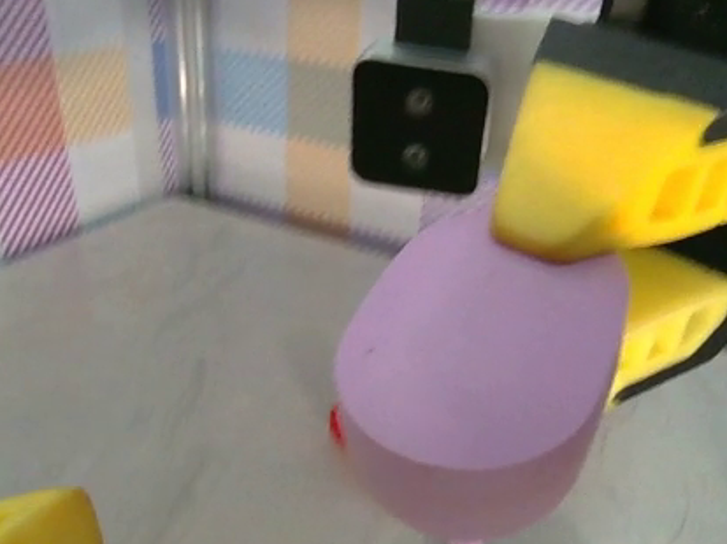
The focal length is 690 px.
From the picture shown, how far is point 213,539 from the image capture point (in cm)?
37.6

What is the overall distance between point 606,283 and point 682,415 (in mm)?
440

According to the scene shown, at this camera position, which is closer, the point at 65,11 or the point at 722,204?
the point at 722,204

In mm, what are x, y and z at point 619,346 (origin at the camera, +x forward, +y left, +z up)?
(98, -37, -11)

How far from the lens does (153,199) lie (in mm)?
834

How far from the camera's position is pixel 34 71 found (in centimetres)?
65.7

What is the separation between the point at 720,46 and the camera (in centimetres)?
14.9

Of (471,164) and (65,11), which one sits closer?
(471,164)

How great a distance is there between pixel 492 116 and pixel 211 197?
71.5 centimetres

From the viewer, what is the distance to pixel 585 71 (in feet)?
0.400

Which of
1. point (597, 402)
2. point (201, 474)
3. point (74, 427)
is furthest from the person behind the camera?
point (74, 427)

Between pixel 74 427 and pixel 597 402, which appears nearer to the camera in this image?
pixel 597 402

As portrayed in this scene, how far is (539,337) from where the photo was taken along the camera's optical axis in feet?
0.324

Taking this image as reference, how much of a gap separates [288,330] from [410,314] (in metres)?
0.470

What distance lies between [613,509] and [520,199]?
0.349 metres

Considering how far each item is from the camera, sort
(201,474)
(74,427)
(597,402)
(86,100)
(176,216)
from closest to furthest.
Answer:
(597,402), (201,474), (74,427), (86,100), (176,216)

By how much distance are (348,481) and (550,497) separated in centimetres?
33.6

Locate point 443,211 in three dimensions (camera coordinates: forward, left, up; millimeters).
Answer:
(741, -87, 65)

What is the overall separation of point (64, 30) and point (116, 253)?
0.713 feet

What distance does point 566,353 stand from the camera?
97 millimetres

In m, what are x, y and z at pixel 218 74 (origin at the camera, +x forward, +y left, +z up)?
(0.816, 0.167, 0.230)

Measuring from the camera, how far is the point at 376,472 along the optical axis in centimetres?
9.6

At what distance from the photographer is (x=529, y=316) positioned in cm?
10.2
